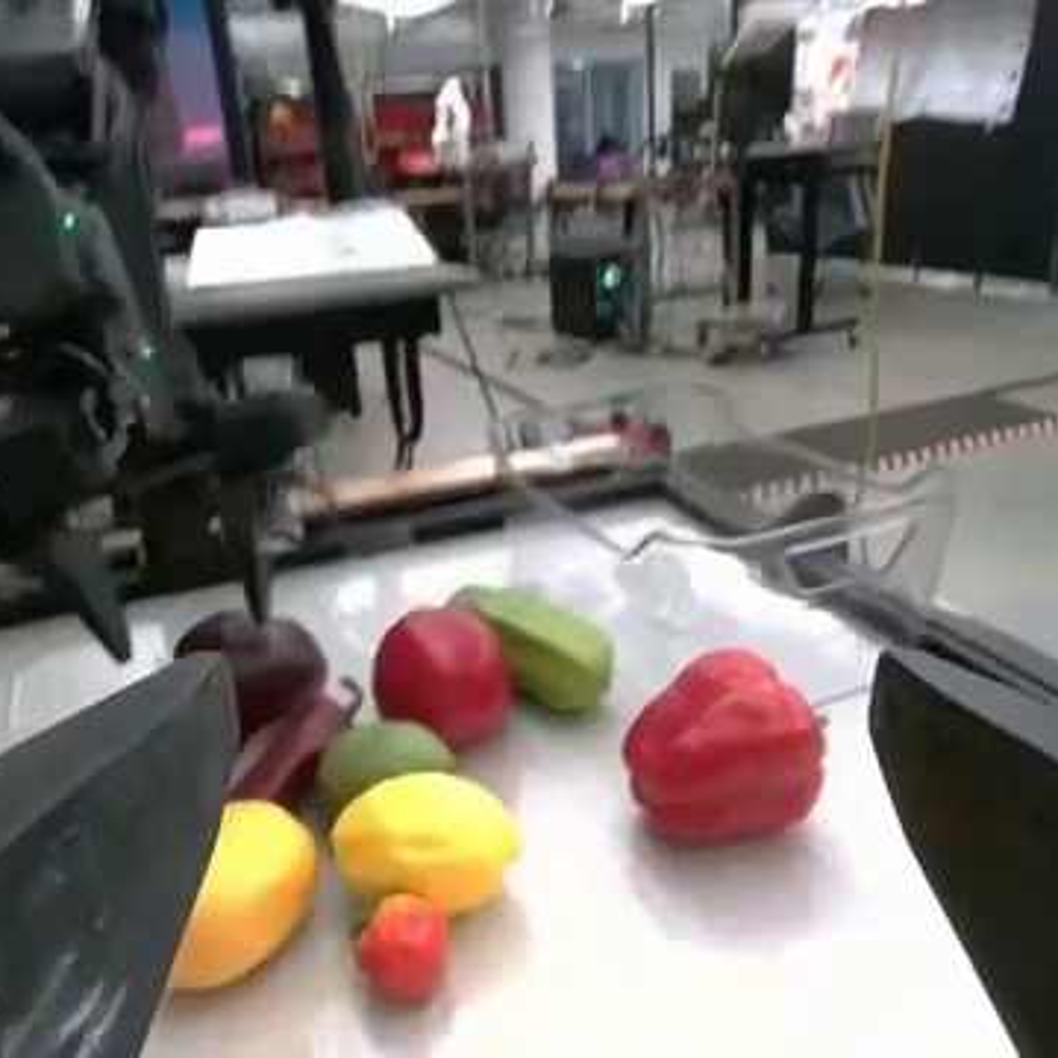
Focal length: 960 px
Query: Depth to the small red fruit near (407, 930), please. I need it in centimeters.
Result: 32.8
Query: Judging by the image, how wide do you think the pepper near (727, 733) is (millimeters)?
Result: 76
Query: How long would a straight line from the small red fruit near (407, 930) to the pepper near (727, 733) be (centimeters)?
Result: 14.2
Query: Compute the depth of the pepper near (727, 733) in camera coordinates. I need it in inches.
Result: 14.7
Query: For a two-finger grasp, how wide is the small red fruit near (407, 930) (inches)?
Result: 1.2
